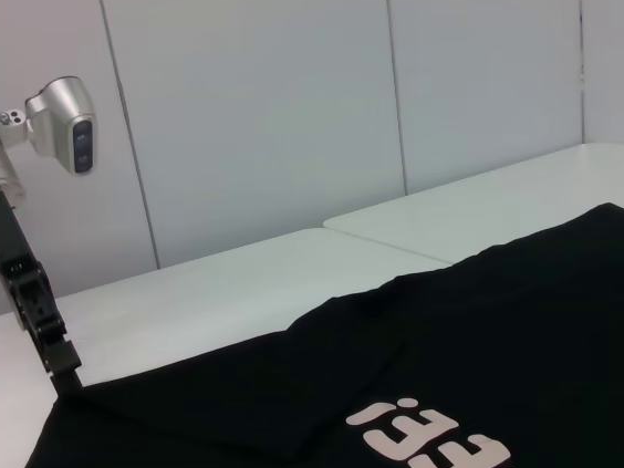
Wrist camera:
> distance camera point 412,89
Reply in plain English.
In this image, the depth of point 412,89 is roughly 102.7 cm.
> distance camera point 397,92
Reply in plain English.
In this image, the depth of point 397,92 is roughly 101.8 cm.
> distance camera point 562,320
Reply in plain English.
In this image, the depth of point 562,320 is roughly 54.2 cm.
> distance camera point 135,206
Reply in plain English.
In this image, the depth of point 135,206 is roughly 88.3 cm.
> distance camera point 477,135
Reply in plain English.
In this image, the depth of point 477,135 is roughly 110.6 cm.
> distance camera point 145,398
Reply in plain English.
In this image, the depth of point 145,398 is roughly 50.4 cm.
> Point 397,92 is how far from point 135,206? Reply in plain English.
Taking depth into account, point 135,206 and point 397,92 are 42.5 cm apart.
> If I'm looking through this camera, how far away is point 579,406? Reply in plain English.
The depth at point 579,406 is 42.0 cm.
